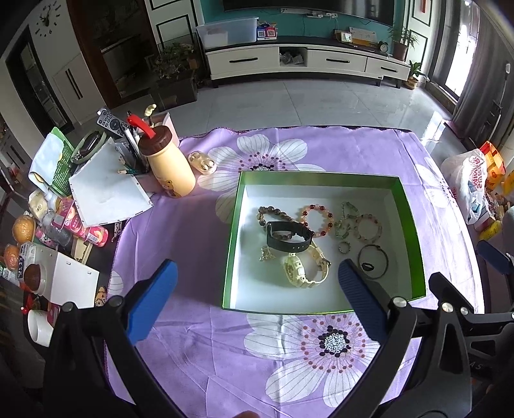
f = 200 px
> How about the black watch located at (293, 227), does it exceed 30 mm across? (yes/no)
yes
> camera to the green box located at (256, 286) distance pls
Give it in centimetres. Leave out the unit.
28.0
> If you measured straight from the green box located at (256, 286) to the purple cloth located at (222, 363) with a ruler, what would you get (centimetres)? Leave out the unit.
13.6
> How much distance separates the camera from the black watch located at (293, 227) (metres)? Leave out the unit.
0.308
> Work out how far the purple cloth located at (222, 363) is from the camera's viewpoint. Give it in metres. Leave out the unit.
0.218
